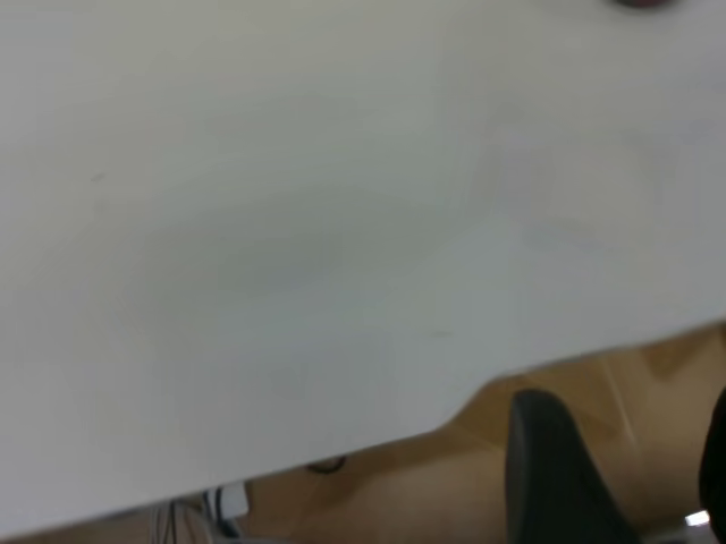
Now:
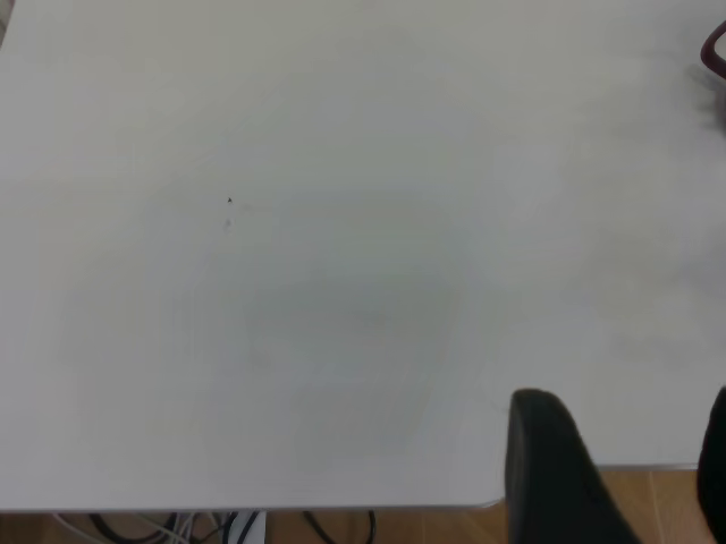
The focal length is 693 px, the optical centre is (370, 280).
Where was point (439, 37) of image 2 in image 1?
out of view
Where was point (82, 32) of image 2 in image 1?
out of view
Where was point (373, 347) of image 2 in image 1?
[294, 302]
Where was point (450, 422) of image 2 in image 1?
[387, 360]
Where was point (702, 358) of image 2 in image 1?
[618, 241]
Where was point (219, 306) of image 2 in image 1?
[122, 295]
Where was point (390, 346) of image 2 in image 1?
[311, 297]
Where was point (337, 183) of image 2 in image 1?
[218, 133]
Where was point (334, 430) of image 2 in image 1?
[272, 396]
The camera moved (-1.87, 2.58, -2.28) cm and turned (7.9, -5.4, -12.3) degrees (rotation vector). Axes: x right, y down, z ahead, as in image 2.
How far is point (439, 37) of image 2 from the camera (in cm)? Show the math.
Same point in image 1: out of view, so can't triangulate
Estimated depth ≈ 62.0 cm
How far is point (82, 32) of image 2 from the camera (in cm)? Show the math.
Same point in image 1: out of view, so can't triangulate
Estimated depth ≈ 62.7 cm
